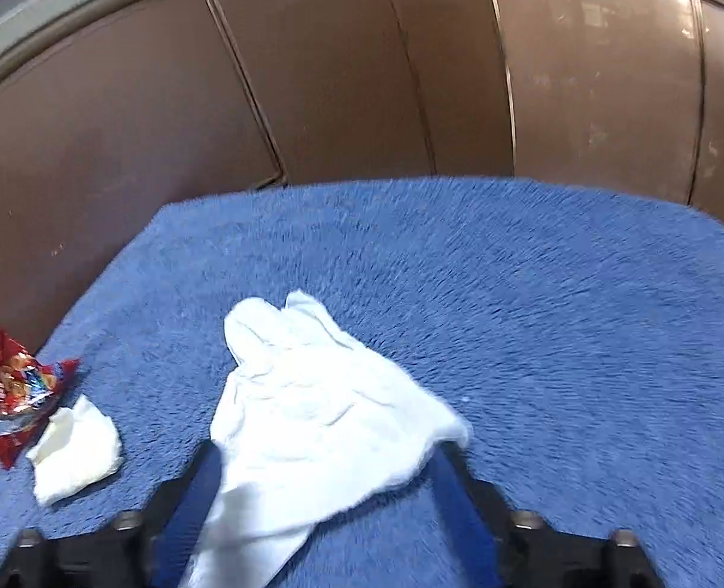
**Question:** What is the distance between the camera and point (x=577, y=118) in centimetres? Just the number.
**Answer:** 61.8

**Question:** how far apart the white tissue at (x=320, y=430) and point (x=312, y=454)
(in centimetres) Just the number.
**Answer:** 1.0

**Question:** In terms of depth, which comes first from the camera: point (x=54, y=298) or the white tissue at (x=320, y=430)?
**Answer:** white tissue at (x=320, y=430)

**Question:** I'd like the distance from the camera to point (x=312, y=454). (in centimetres) Just the number.
**Answer:** 12.2

